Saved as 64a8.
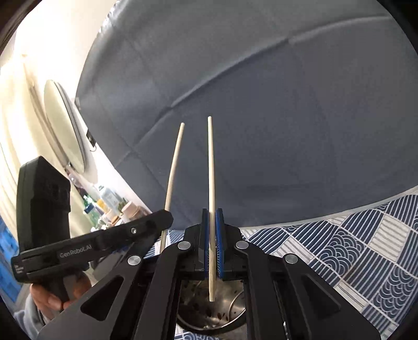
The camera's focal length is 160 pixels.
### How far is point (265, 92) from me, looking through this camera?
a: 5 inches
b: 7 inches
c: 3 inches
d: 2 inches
b

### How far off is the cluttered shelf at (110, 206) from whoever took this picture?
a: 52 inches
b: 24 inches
b

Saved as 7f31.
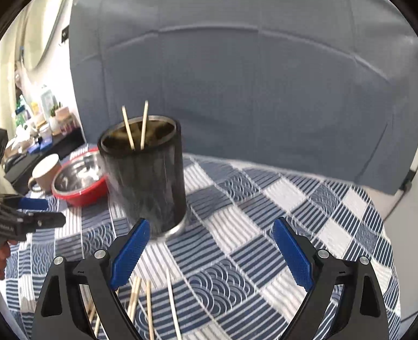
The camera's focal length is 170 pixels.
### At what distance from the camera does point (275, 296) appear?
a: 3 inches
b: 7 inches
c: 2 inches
b

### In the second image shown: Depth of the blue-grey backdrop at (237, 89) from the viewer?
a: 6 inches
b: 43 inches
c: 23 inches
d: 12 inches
d

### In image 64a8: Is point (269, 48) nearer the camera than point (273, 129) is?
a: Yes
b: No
a

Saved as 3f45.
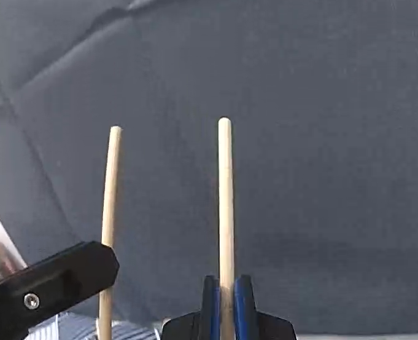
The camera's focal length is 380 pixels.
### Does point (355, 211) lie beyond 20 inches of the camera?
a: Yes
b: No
b

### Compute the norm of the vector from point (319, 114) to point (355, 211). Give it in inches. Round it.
3 inches

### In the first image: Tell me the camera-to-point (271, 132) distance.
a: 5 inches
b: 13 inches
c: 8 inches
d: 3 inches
c

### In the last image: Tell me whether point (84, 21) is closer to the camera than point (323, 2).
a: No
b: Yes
a

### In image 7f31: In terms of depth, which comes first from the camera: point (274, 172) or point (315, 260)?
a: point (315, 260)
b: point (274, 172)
a

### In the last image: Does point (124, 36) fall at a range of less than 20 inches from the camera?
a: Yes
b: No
a

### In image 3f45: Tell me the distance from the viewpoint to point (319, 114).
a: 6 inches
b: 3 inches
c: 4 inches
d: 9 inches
d

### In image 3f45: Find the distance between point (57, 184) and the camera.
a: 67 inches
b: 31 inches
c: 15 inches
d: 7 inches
c

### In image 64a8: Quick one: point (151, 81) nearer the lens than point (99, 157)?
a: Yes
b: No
a

